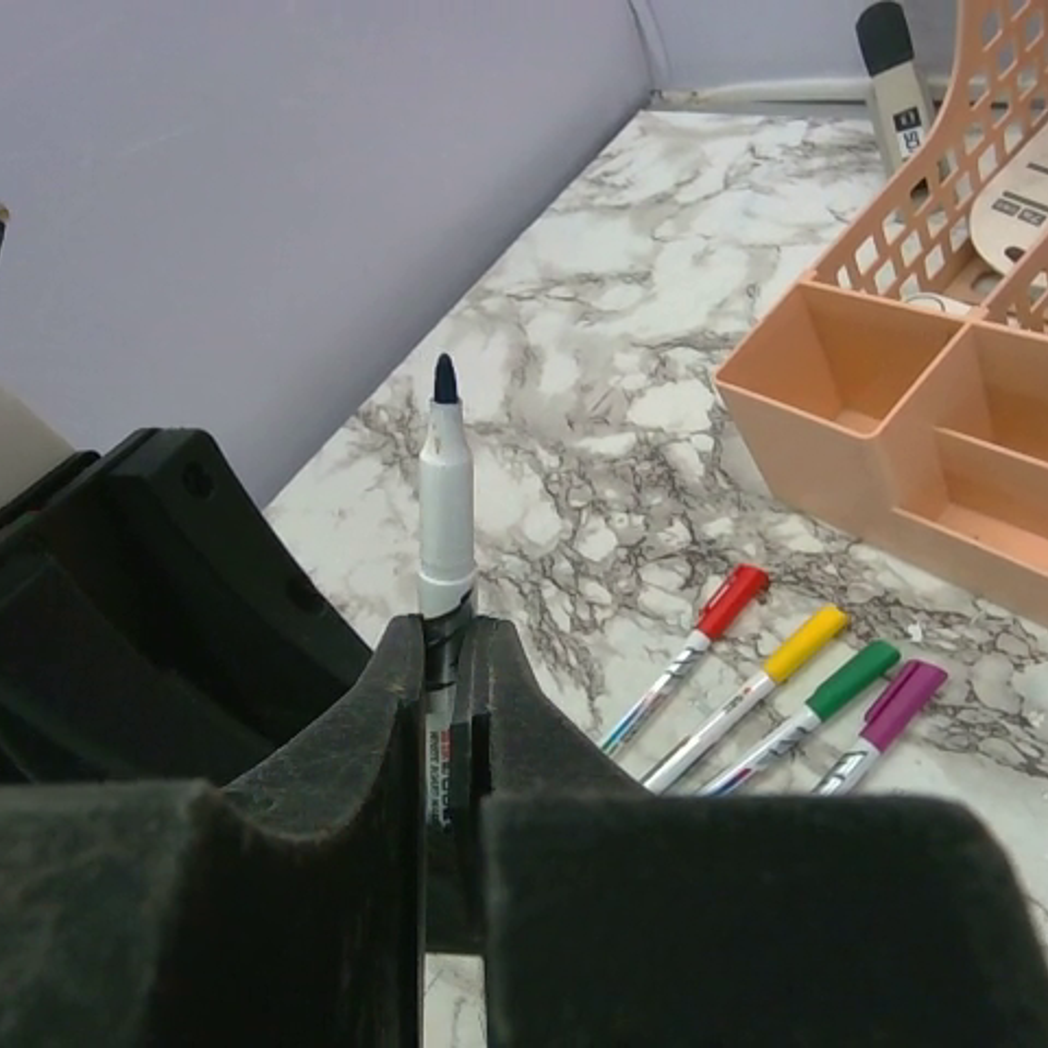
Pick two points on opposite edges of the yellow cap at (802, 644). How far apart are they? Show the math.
Physical span: about 4.1 cm
Endpoints: (768, 676), (839, 612)
Span in the image = sqrt((839 - 768)^2 + (676 - 612)^2) = 96 px
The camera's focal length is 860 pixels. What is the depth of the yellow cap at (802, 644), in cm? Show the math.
Distance from the camera = focal length * physical span / span in the image = 860 * 4.1 / 96 = 36.7 cm
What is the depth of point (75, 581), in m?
0.160
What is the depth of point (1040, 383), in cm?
31.9
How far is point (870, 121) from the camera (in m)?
0.564
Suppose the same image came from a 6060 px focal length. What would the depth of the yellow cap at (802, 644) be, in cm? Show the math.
Distance from the camera = focal length * physical span / span in the image = 6060 * 4.1 / 96 = 258.8 cm
